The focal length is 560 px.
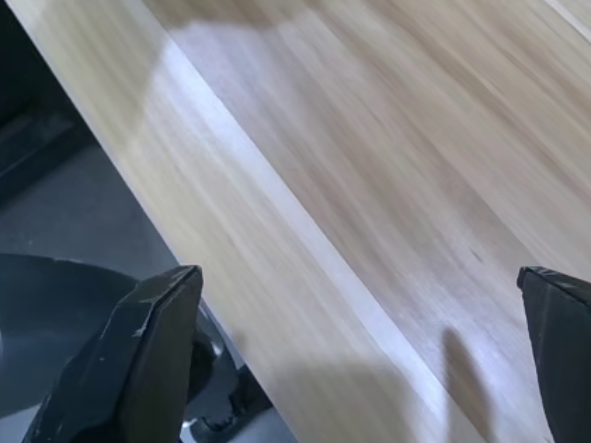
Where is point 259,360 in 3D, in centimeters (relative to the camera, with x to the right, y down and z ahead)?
(-1.3, 5.2, 20.4)

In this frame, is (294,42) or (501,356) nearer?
(501,356)

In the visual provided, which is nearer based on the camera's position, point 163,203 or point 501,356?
point 501,356

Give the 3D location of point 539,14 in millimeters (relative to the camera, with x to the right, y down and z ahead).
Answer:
(104, -88, 236)

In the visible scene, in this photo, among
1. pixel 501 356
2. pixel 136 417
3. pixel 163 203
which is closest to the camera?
pixel 136 417

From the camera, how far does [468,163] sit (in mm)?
218

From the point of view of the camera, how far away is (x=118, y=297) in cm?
38.4

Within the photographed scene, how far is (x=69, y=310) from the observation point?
0.34 metres

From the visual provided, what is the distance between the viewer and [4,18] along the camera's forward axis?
32.42 inches

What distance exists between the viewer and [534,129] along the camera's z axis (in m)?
0.22

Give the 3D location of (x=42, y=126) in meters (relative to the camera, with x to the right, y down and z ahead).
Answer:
(-0.396, -0.148, 0.895)

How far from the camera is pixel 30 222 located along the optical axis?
94.0 cm

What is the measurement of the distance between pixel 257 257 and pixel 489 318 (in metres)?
0.09

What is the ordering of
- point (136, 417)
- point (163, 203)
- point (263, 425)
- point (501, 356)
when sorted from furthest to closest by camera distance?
point (263, 425)
point (163, 203)
point (501, 356)
point (136, 417)

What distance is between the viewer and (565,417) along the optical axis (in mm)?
100

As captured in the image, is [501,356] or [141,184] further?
[141,184]

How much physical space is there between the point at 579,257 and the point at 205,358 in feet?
1.20

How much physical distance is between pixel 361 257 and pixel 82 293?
0.22 metres

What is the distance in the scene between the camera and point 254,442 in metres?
0.76

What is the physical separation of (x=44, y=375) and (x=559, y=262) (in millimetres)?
285

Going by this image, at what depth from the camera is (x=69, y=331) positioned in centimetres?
33.2

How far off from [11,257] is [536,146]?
0.969 ft

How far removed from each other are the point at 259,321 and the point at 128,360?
123mm
